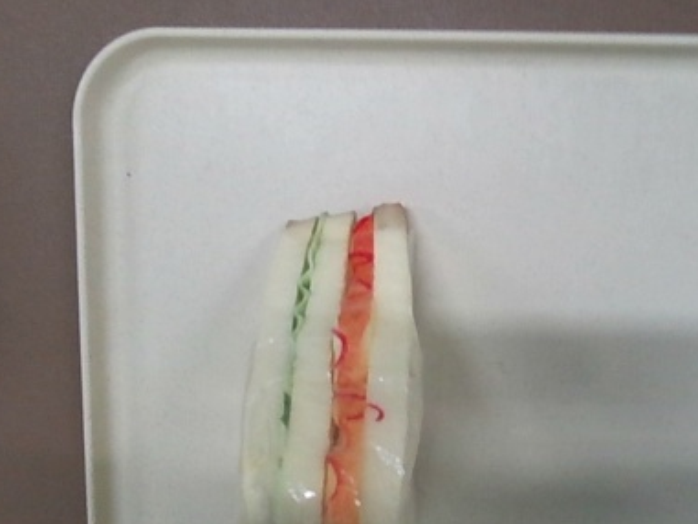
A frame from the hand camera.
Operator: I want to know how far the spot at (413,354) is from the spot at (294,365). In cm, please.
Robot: 3.8 cm.
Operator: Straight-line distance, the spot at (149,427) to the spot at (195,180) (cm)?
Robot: 10.2 cm.
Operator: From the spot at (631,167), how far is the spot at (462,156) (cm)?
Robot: 6.1 cm.
